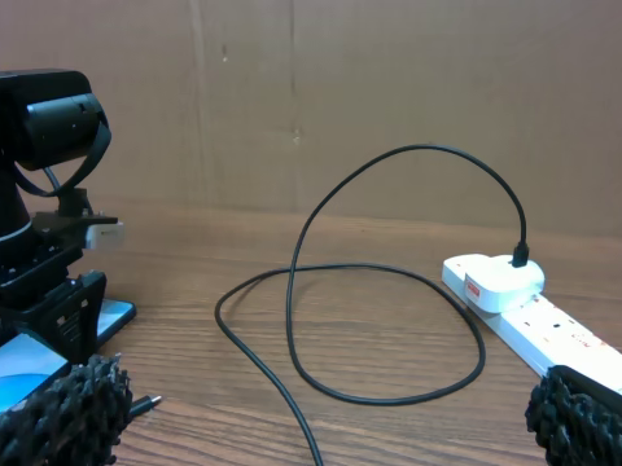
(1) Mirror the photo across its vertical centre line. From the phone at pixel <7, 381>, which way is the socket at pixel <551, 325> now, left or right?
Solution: left
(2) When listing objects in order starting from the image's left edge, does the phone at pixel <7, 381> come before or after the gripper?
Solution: before
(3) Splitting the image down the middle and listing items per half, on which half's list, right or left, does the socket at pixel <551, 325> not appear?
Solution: left
